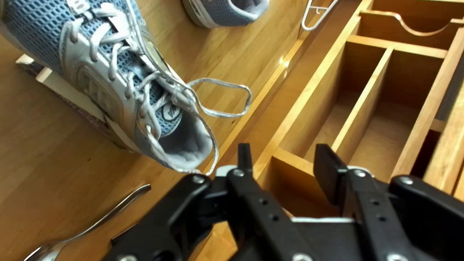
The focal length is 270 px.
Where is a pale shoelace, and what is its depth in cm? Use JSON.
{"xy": [182, 95], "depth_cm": 24.3}
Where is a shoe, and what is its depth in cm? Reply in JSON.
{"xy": [218, 13], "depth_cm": 35.2}
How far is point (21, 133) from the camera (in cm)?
28.6
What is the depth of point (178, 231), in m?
0.092
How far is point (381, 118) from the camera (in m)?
0.546
